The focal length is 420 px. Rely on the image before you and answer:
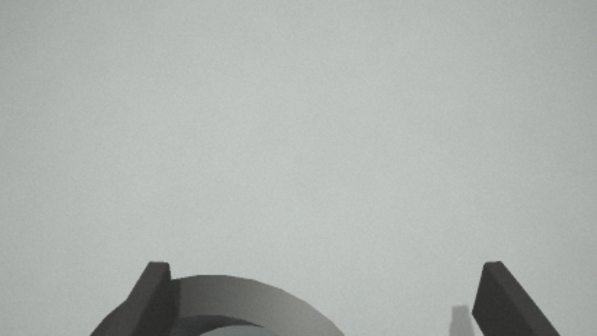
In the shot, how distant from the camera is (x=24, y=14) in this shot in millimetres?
260

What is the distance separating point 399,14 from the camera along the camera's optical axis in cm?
22.3

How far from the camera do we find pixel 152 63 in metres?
0.221

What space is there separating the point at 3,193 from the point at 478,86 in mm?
264

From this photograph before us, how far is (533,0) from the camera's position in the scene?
0.224m

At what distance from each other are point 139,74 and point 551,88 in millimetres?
228

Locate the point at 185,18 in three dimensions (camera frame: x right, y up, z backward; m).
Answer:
(-0.068, 0.090, -0.234)

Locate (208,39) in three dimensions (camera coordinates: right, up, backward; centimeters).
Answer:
(-5.0, 7.3, -22.5)

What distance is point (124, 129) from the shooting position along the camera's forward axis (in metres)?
0.204

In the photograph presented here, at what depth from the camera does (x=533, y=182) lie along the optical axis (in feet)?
0.573

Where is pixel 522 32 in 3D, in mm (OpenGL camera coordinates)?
(132, 80, -213)

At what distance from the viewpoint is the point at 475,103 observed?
0.195m

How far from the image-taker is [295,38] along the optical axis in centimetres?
22.0

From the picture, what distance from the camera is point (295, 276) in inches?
6.55
